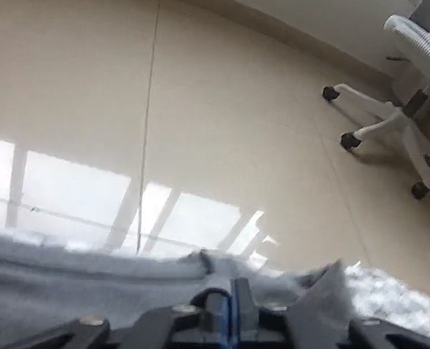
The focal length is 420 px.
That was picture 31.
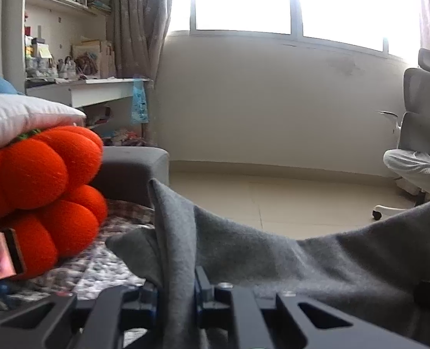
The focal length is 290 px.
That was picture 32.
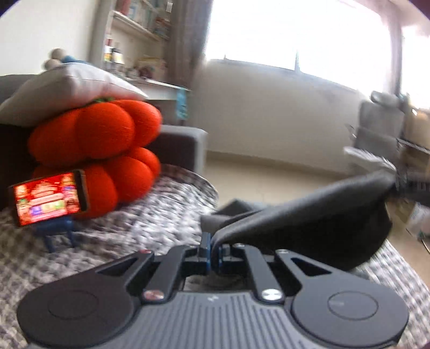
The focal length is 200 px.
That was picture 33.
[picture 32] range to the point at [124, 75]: 1.98m
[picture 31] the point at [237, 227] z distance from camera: 0.96m
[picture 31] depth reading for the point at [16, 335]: 0.17m
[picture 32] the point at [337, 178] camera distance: 2.24m
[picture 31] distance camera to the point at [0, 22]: 1.13m
